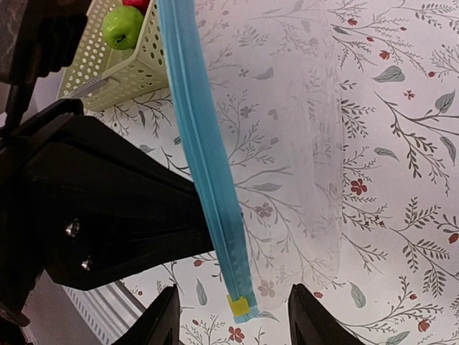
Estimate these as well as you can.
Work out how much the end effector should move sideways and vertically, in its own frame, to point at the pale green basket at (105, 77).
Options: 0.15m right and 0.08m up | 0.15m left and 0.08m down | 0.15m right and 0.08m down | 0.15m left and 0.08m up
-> 0.15m left and 0.08m up
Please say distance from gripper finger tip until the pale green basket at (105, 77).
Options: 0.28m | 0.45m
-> 0.28m
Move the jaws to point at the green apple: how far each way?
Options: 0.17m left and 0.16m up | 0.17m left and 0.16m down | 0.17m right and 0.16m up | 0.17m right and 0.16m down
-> 0.17m left and 0.16m up
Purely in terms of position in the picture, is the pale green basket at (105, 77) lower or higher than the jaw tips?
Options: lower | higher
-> higher
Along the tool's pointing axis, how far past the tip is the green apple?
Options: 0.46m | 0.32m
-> 0.32m
